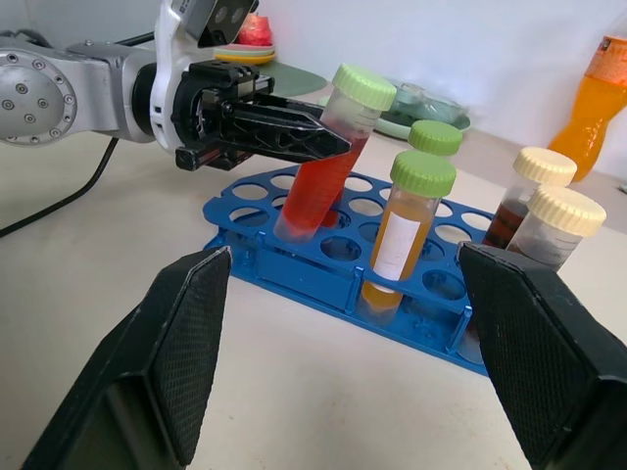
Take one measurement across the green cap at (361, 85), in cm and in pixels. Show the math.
Physical size ≈ 3.3 cm
Edge pixels: (336, 73), (393, 101)
Apparent size = √((393 - 336)² + (101 - 73)²) = 64 px
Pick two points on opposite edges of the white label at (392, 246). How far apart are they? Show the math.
Physical size ≈ 1.6 cm
Edge pixels: (381, 242), (409, 252)
Apparent size = √((409 - 381)² + (252 - 242)²) = 30 px
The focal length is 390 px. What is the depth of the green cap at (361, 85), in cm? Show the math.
Distance = focal length · physical size / apparent size = 390 · 3.3 / 64 = 20.1 cm
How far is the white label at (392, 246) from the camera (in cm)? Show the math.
Distance = focal length · physical size / apparent size = 390 · 1.6 / 30 = 20.8 cm
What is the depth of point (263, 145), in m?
0.220
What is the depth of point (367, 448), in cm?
20.1
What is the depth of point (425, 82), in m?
0.675
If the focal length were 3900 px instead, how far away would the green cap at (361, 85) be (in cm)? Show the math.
Distance = focal length · physical size / apparent size = 3900 · 3.3 / 64 = 201.1 cm
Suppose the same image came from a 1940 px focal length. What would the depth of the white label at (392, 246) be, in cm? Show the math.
Distance = focal length · physical size / apparent size = 1940 · 1.6 / 30 = 103.5 cm
